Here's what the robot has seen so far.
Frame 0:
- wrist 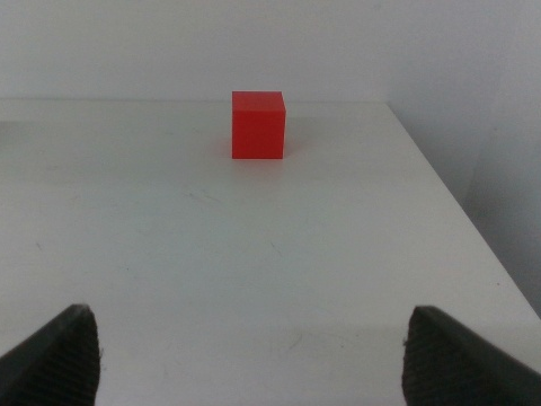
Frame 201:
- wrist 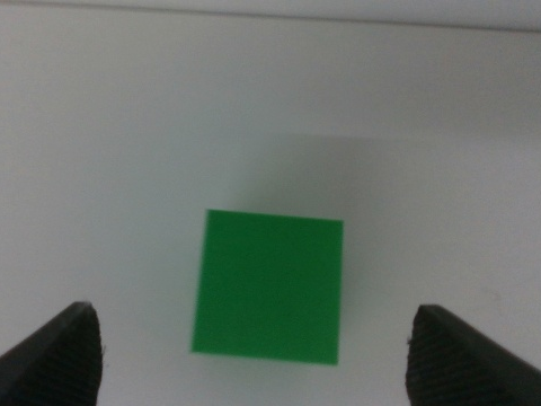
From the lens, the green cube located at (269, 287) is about 178mm away.
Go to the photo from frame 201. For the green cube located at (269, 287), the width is 50mm.
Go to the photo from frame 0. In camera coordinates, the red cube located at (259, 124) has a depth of 474mm.
